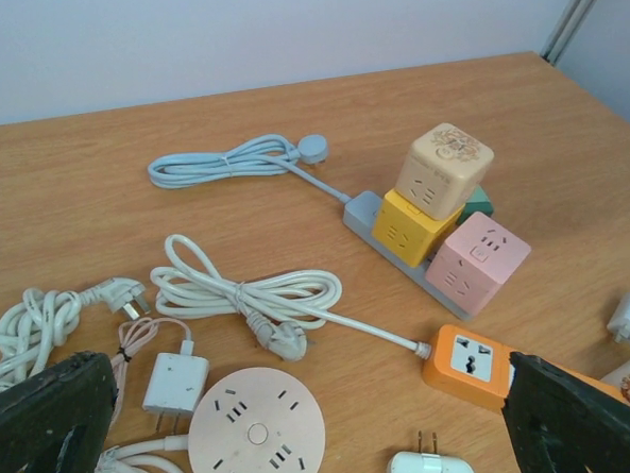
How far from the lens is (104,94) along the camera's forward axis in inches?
21.35

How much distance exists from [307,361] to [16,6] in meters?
0.48

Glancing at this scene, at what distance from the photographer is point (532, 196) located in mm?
543

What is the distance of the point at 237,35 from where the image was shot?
55.3 cm

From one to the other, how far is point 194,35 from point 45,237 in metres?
0.31

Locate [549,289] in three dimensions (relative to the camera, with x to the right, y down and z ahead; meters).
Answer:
(0.254, 0.057, 0.453)

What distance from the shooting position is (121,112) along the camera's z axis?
21.86 inches

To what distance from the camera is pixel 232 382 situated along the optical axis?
0.33m

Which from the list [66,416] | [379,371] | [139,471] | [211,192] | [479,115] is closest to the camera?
[66,416]

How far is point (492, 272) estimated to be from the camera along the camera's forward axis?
0.35 m

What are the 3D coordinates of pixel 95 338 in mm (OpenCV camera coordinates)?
(-194, 90, 361)

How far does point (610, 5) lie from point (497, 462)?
0.78 m

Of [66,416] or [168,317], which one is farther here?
[168,317]

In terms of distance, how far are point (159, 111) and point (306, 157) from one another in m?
0.23

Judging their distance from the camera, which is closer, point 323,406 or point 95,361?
point 95,361

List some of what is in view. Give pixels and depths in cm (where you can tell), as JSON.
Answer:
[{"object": "white cable plug", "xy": [279, 342]}, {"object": "yellow cube", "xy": [412, 224], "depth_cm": 38.1}, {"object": "beige cube", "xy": [444, 169], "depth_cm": 33.9}, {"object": "round pink socket", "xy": [250, 433], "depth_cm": 30.5}, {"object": "grey strip", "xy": [363, 204], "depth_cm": 46.0}]

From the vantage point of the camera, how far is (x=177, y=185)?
1.557 feet

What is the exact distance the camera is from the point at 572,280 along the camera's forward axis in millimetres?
464
